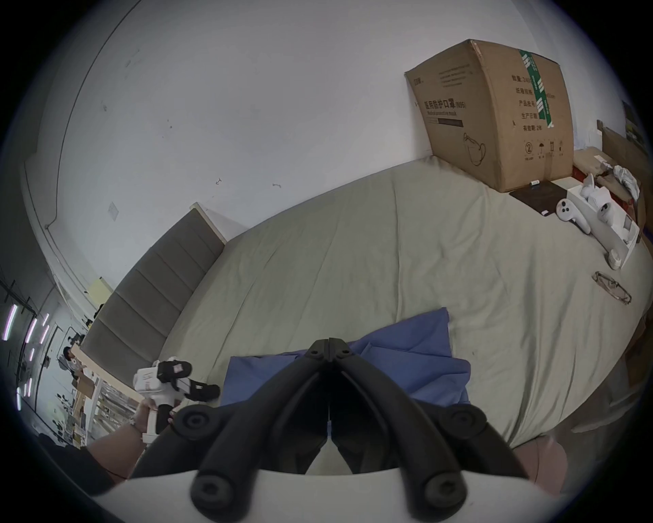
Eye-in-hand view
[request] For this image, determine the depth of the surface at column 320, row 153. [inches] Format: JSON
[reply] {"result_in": 37.5}
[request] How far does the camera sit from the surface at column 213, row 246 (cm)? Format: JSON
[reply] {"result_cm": 118.6}
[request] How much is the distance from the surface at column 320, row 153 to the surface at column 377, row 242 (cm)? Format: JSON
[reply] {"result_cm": 71.6}
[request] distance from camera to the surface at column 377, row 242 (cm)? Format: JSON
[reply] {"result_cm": 52.1}
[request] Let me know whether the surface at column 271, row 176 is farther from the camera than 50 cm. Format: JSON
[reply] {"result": true}
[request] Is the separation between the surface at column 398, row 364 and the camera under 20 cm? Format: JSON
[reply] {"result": false}
